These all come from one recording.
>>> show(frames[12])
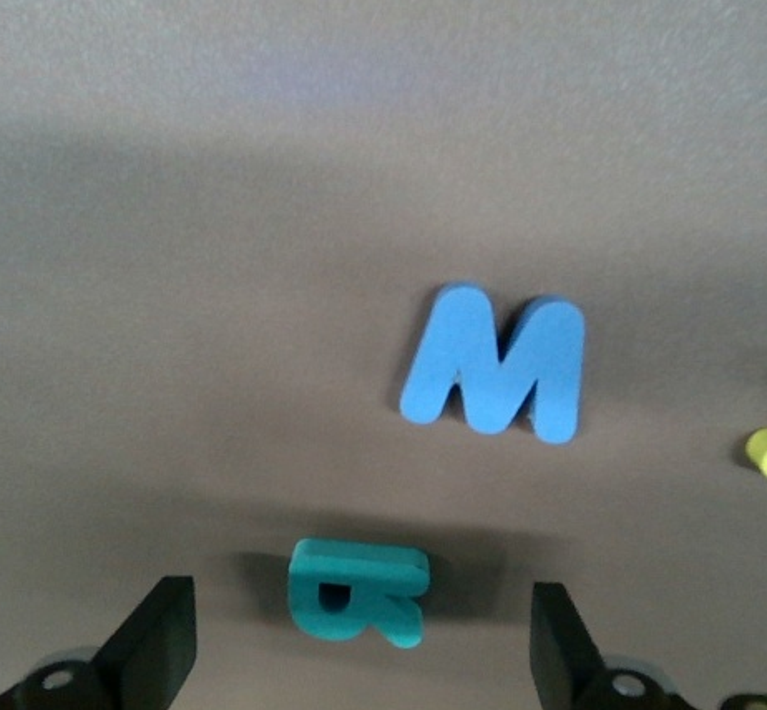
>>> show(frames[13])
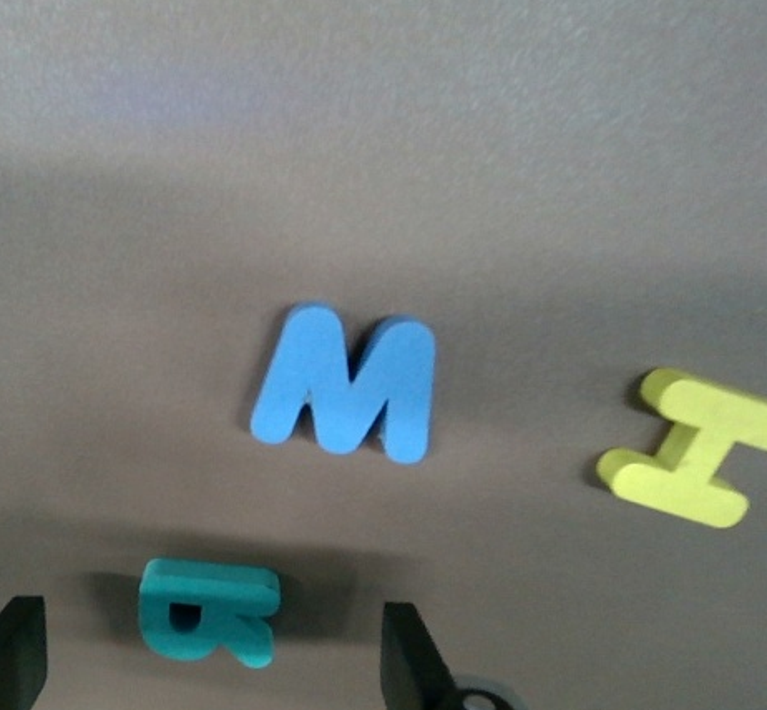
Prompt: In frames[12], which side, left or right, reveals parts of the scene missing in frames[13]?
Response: left

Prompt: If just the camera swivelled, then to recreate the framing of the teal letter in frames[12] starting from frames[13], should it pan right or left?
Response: left

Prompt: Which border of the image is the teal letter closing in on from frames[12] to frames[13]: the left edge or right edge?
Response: left edge

